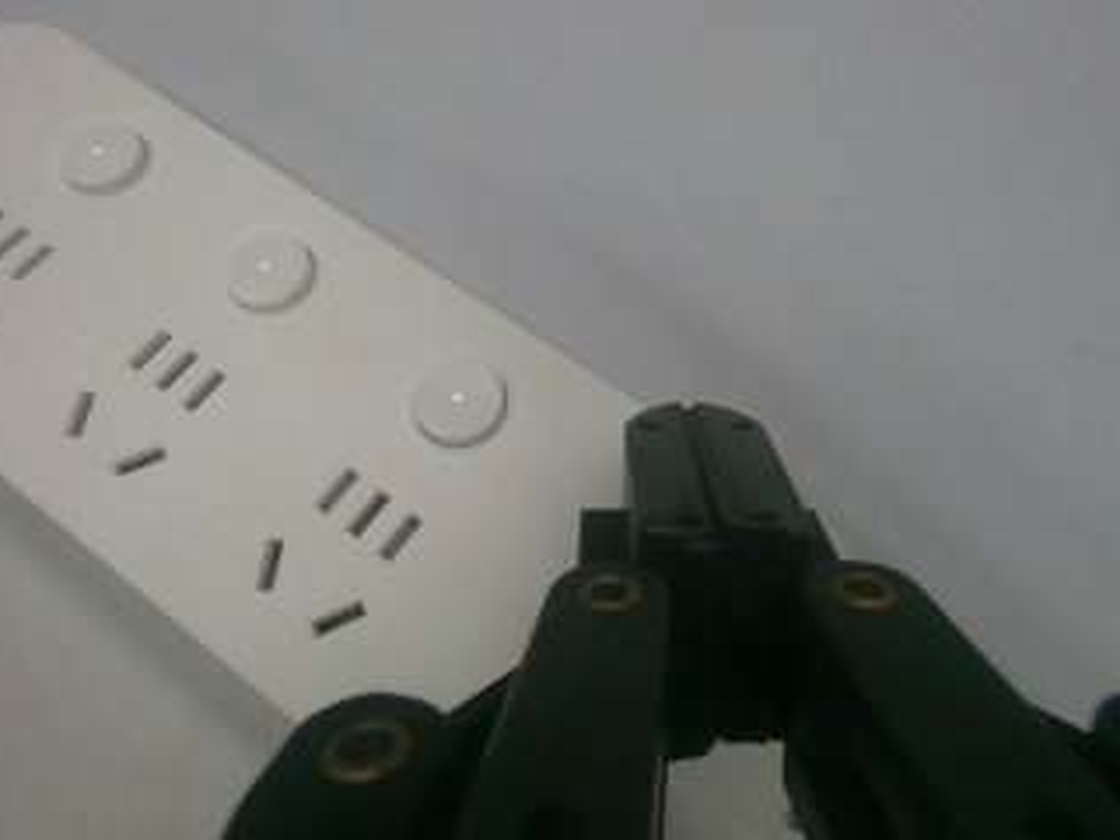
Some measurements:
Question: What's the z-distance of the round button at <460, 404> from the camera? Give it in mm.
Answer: 120

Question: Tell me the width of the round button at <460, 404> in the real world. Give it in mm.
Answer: 14

